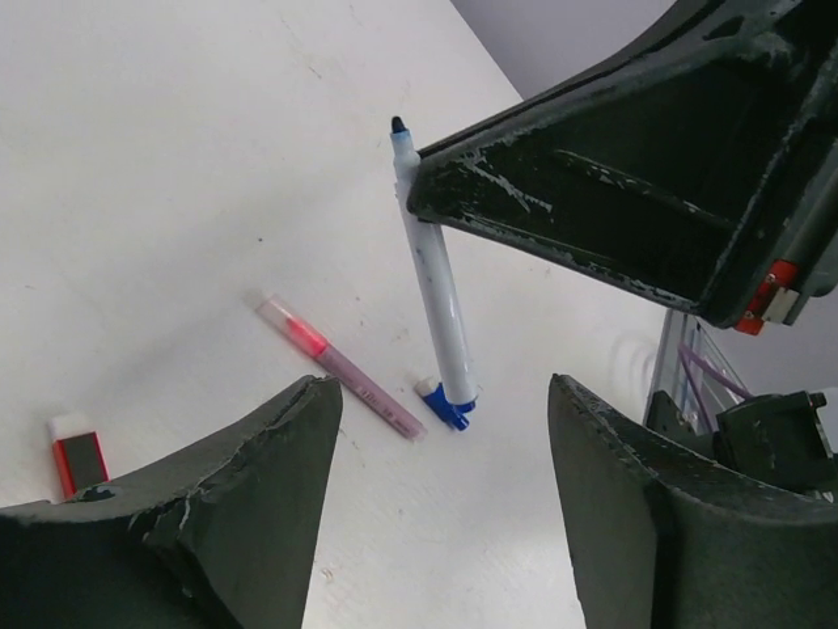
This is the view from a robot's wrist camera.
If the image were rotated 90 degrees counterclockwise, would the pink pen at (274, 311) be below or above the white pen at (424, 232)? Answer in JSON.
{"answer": "below"}

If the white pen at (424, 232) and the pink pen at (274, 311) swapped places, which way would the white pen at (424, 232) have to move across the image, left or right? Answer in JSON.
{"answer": "left"}

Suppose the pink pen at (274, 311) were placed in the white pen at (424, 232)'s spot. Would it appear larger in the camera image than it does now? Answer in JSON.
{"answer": "yes"}

